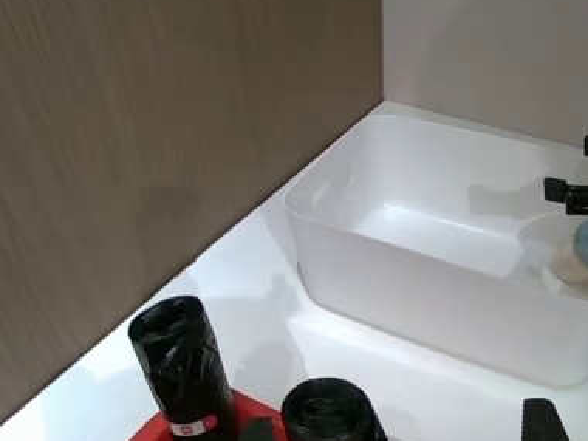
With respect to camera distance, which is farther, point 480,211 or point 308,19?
point 308,19

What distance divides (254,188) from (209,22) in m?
0.203

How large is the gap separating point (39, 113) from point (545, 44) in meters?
0.560

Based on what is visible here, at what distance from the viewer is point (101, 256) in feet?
1.848

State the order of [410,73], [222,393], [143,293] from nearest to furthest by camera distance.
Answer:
[222,393]
[143,293]
[410,73]

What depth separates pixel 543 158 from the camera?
22.25 inches

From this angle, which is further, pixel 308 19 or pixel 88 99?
pixel 308 19

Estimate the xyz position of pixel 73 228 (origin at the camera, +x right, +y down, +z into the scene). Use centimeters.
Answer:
(-18.0, 0.7, 53.0)

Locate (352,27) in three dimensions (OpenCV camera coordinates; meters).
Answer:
(0.075, -0.247, 0.777)

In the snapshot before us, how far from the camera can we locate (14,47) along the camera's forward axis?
1.455 ft

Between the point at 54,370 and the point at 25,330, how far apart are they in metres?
0.057

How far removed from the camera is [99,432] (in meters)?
0.514

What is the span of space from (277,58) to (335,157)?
152mm

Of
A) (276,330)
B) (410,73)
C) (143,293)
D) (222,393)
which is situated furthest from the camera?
(410,73)

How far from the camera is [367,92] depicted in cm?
86.6

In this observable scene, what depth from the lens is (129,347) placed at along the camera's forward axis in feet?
1.903

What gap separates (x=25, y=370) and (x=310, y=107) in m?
0.423

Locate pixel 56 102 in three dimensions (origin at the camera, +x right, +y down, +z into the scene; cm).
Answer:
(-17.5, -8.8, 48.2)

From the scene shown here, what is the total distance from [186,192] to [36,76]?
19.7 centimetres

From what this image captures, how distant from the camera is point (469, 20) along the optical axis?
75.4 centimetres

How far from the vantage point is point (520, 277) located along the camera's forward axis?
59.1 cm

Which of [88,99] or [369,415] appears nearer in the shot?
[369,415]

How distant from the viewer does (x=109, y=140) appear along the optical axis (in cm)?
53.1
